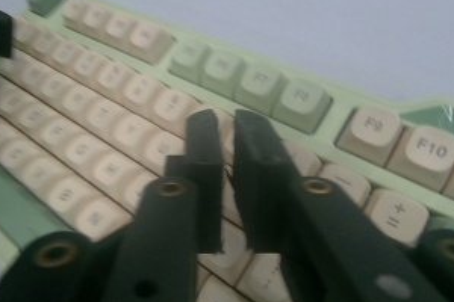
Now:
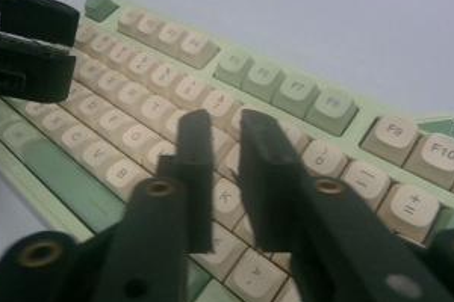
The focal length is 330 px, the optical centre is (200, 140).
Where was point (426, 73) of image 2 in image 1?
[411, 48]
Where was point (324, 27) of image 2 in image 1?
[297, 3]
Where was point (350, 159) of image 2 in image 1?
[324, 161]
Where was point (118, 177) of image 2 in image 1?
[62, 200]
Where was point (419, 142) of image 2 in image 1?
[403, 137]
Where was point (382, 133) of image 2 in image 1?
[359, 129]
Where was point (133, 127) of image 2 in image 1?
[81, 140]
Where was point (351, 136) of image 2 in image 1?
[325, 134]
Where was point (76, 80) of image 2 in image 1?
[19, 87]
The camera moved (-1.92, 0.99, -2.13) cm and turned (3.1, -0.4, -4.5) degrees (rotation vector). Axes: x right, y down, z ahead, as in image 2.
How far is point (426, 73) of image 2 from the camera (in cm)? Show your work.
In image 1: (411, 48)
Lens distortion: small
Corrected for the turn = (411, 48) rotated by (-3.1, 0.4, 4.5) degrees = (418, 83)
Shift in y = 83 − 73 = 10 px
Pixels from centre = 83 − 140 = -57 px
Depth = (focal length × move down − pixels from centre × move ahead) / shift = (330 × 0.99 − (-57) × (-2.13)) / 10 = (326.7 − 121.41) / 10 = 205.29 / 10 = 20.5 cm
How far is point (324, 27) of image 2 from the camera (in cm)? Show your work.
In image 1: (297, 3)
Lens distortion: small
Corrected for the turn = (297, 3) rotated by (-3.1, 0.4, 4.5) degrees = (307, 31)
Shift in x = 307 − 324 = -17 px
Pixels from centre = 307 − 200 = 107 px
Depth = (focal length × move right − pixels from centre × move ahead) / shift = (330 × (-1.92) − 107 × (-2.13)) / (-17) = (-633.6 − (-227.91)) / (-17) = -405.69 / (-17) = 23.9 cm
